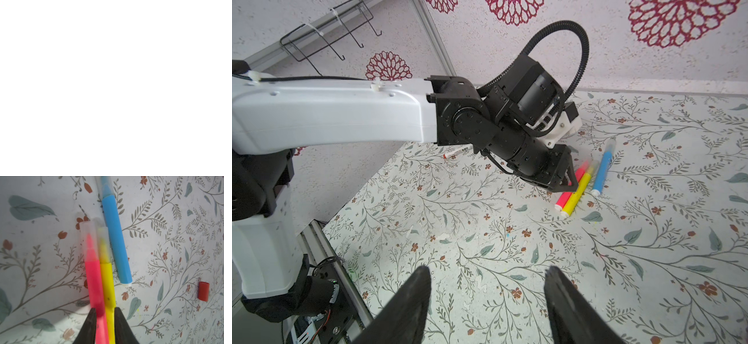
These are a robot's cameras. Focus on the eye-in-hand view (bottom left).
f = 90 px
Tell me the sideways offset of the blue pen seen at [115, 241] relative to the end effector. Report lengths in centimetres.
1.1 centimetres right

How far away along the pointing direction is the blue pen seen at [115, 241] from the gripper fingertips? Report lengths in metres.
0.043 metres

